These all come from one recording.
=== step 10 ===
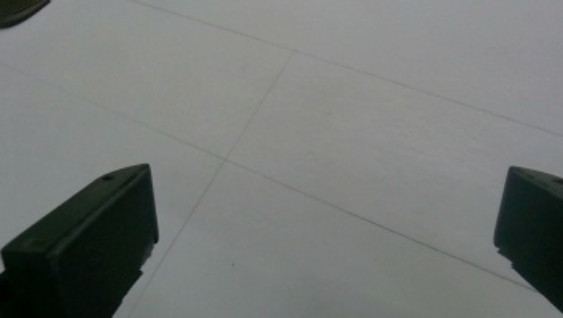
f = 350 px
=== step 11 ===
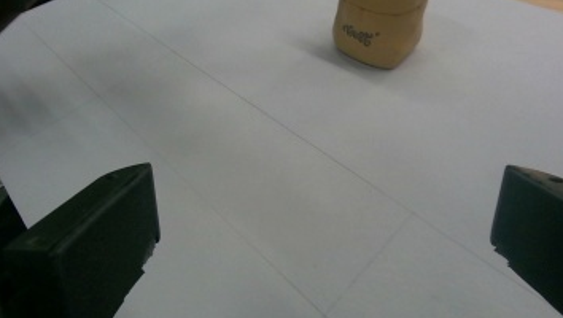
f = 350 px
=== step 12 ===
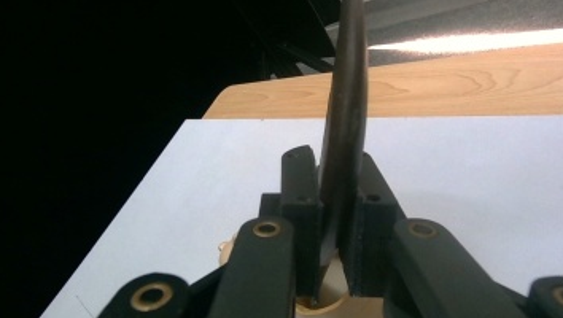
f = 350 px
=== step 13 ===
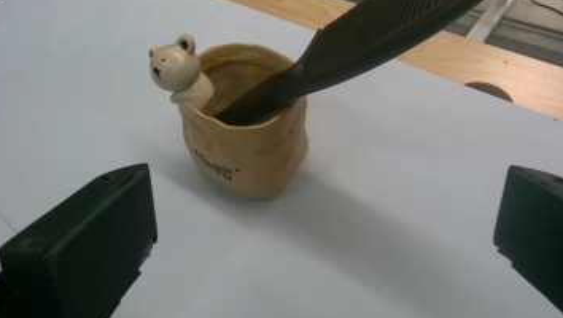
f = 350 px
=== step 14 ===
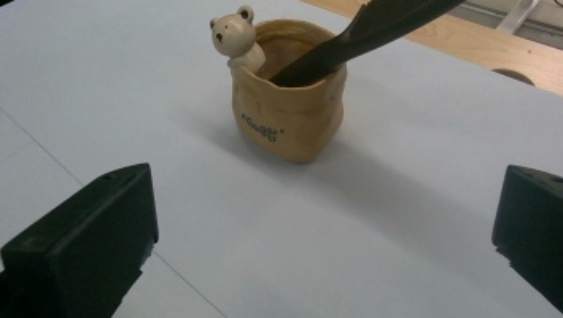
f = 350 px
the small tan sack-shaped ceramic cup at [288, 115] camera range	220 mm
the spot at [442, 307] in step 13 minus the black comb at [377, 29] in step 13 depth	69 mm
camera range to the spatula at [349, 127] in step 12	78 mm
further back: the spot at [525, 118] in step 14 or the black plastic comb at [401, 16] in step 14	The spot at [525, 118] in step 14
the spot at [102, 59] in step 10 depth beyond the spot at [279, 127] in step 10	38 mm
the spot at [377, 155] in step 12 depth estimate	303 mm
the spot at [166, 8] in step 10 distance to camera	268 mm
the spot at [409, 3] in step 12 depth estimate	1630 mm
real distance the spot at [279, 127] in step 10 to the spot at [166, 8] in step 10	142 mm
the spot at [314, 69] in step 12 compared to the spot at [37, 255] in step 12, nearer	The spot at [37, 255] in step 12
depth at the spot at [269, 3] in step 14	403 mm
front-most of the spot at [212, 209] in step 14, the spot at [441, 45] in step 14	The spot at [212, 209] in step 14
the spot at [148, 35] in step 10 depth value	255 mm
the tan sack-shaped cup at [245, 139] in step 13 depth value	185 mm
